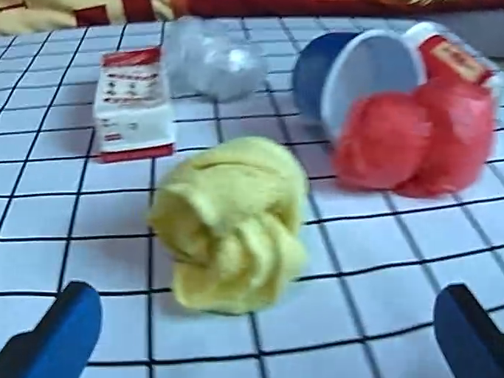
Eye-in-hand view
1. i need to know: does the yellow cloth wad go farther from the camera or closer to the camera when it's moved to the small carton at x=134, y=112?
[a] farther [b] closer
a
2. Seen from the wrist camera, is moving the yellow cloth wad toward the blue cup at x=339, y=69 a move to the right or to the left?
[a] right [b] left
a
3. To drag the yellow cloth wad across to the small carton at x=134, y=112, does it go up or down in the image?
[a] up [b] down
a
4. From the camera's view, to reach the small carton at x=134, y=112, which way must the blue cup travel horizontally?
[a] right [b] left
b
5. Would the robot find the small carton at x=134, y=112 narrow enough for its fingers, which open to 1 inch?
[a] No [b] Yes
a
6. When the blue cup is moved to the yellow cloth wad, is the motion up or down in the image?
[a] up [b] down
b
